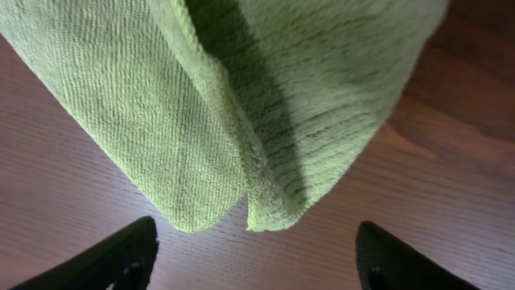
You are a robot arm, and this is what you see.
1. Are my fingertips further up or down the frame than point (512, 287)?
Up
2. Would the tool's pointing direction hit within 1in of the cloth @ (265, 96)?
No
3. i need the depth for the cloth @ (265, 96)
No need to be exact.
5in
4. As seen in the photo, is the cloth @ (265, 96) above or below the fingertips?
Above
